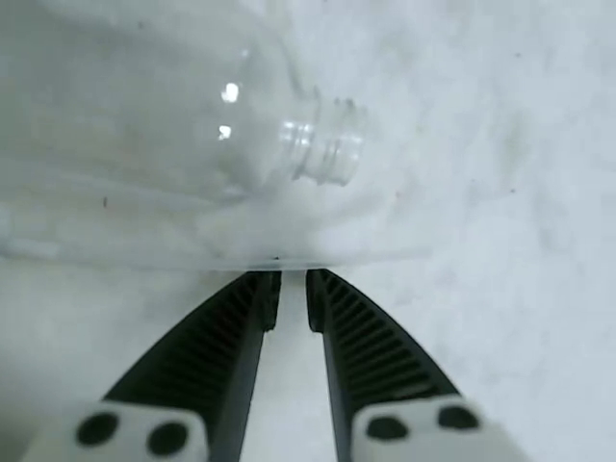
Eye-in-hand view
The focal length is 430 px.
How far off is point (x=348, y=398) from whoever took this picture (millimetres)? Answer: 85 millimetres.
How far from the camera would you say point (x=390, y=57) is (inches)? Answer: 5.1 inches.
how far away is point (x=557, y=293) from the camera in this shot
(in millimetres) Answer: 156 millimetres.
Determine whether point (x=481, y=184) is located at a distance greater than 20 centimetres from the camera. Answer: Nope.
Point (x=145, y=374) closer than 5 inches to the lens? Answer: Yep.
